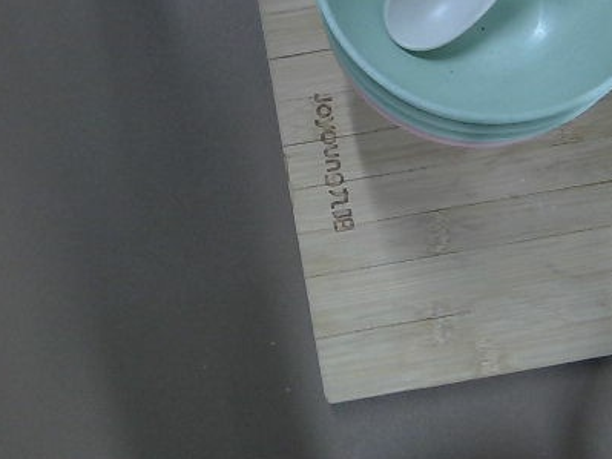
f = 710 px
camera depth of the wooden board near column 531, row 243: 34.9 centimetres
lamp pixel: not in frame
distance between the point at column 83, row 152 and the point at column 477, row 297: 21.7 centimetres
